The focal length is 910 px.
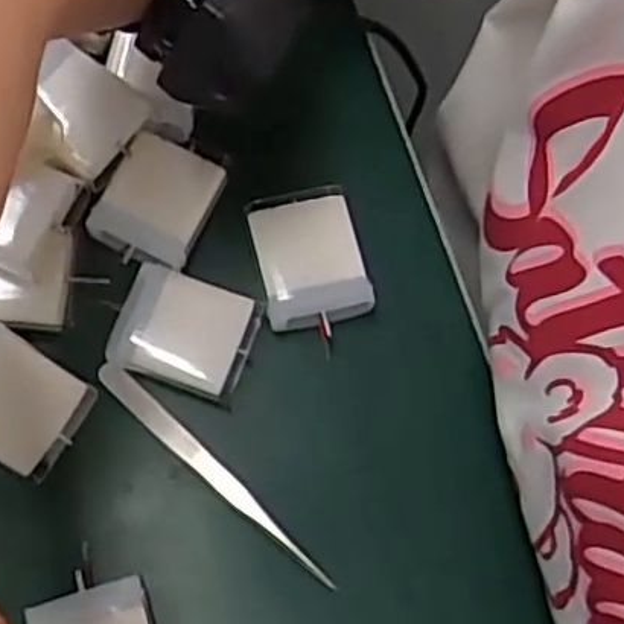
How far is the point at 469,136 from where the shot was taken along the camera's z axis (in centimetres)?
37.7

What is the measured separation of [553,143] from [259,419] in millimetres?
149

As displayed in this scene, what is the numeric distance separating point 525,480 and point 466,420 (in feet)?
0.139

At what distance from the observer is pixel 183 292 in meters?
0.351

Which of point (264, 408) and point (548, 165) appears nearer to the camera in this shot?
point (548, 165)

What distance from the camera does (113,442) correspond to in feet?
1.127

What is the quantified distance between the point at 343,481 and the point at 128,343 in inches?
3.89

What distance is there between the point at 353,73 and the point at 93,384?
0.174 meters

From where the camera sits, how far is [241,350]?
0.350 metres

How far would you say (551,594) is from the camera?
31.5 centimetres

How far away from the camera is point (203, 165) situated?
36.6cm

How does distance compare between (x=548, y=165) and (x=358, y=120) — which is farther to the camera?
(x=358, y=120)

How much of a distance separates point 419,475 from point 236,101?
16.1cm

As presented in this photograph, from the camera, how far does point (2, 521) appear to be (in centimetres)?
32.5

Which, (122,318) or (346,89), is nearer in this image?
(122,318)

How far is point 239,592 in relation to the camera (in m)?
0.340

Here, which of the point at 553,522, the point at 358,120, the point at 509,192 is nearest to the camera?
the point at 553,522

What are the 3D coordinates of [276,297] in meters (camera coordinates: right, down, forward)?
(-0.014, -0.006, 0.353)

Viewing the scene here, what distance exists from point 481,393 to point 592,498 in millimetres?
85

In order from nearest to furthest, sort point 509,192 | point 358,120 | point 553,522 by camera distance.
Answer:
point 553,522 → point 509,192 → point 358,120

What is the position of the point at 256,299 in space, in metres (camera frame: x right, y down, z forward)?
(-0.022, -0.005, 0.352)

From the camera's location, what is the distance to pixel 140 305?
13.73 inches

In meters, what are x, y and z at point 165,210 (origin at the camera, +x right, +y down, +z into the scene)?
(-0.058, -0.040, 0.359)
